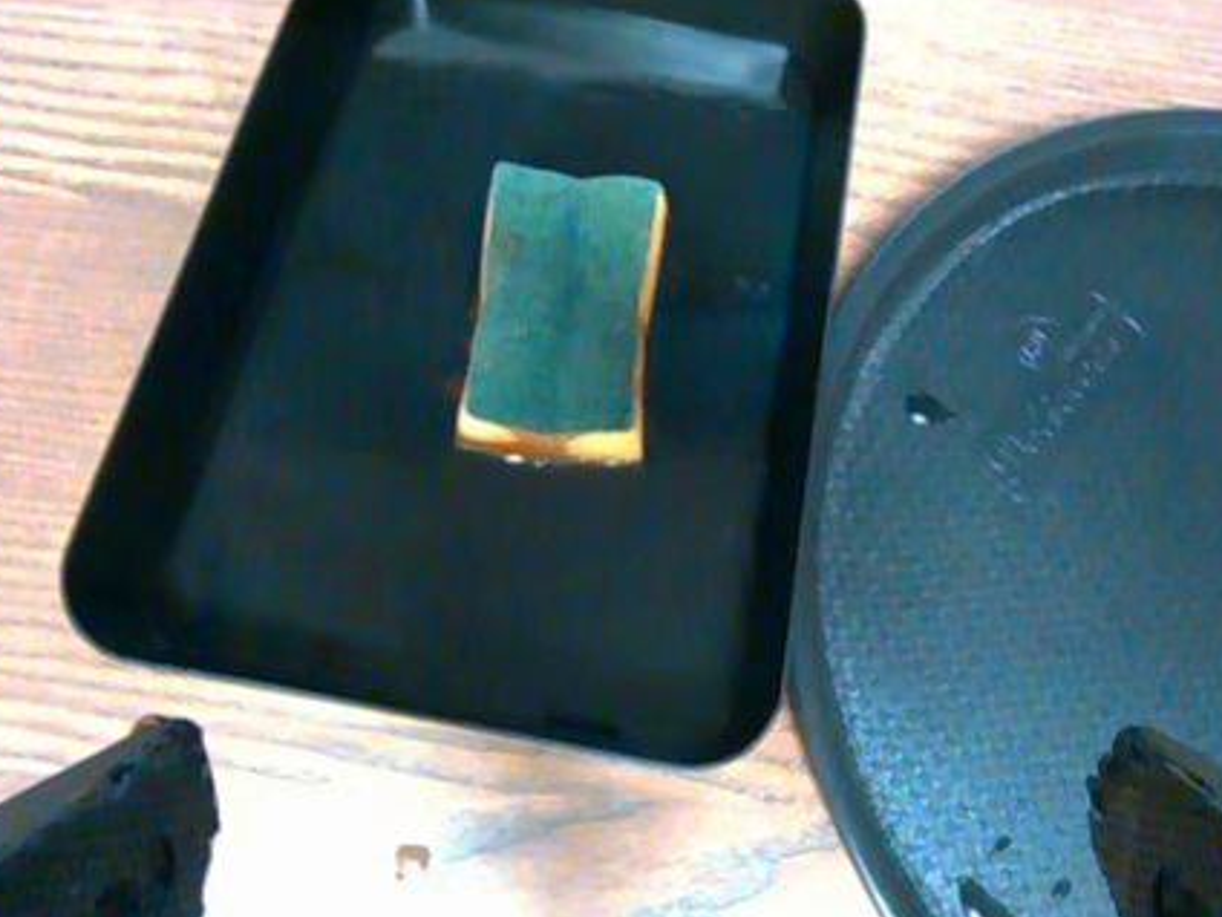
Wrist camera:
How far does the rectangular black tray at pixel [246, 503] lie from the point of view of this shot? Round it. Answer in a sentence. The rectangular black tray at pixel [246, 503] sits 29 centimetres from the camera.
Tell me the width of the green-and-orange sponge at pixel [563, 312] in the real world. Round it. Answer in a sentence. The width across the green-and-orange sponge at pixel [563, 312] works out to 5 centimetres.
